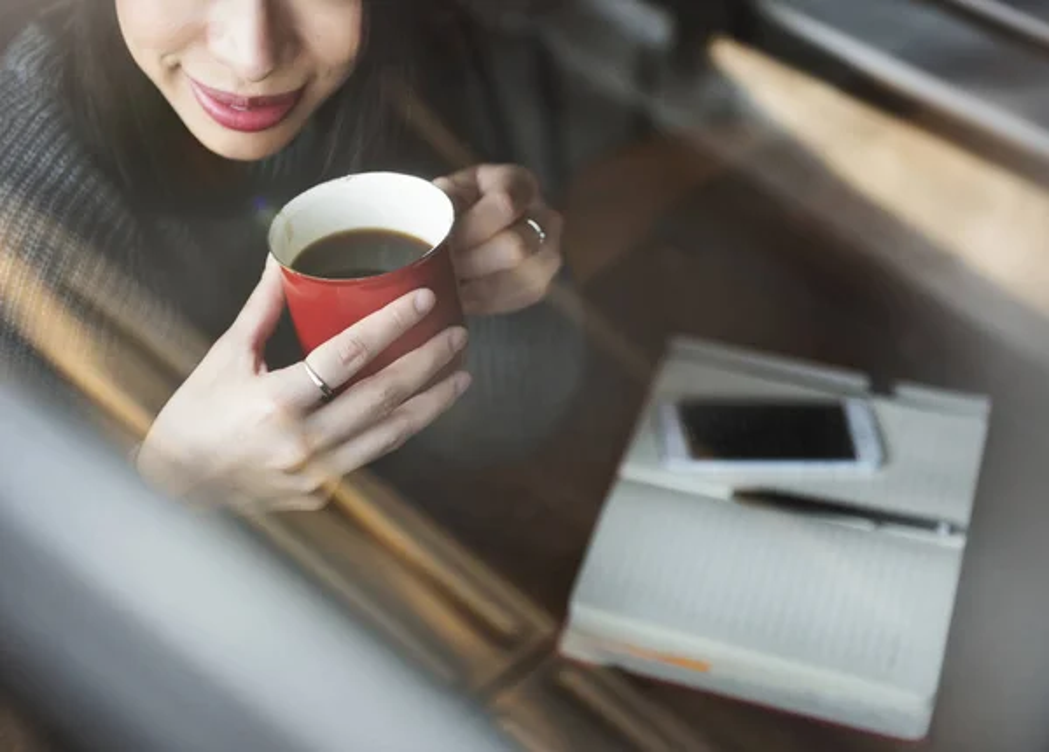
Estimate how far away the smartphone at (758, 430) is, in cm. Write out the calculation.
Edges: (660, 433), (881, 435)
True span across the view ~ 13.4 cm
Span in pixels = sqrt((881 - 660)**2 + (435 - 433)**2) = 221 px
Focal length ~ 1150 px
Depth = focal length * true span / span in pixels = 1150 * 13.4 / 221 = 69.7 cm
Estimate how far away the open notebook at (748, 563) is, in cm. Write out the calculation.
Edges: (603, 504), (960, 576)
True span across the view ~ 20.2 cm
Span in pixels = sqrt((960 - 603)**2 + (576 - 504)**2) = 364 px
Depth = focal length * true span / span in pixels = 1150 * 20.2 / 364 = 63.8 cm
